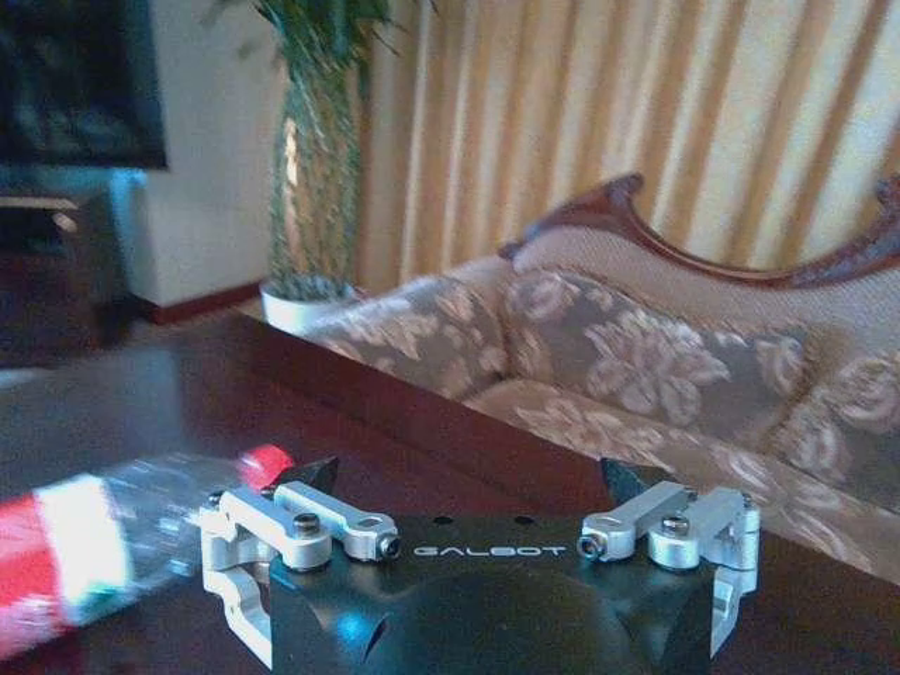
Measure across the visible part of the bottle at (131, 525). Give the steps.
True size ≈ 6.3 cm
Edge pixels: (108, 468), (157, 588)
Size in the image = √((157 − 108)² + (588 − 468)²) = 130 px
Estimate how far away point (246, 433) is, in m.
0.403
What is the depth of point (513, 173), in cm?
218.5
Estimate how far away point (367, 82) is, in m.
1.863
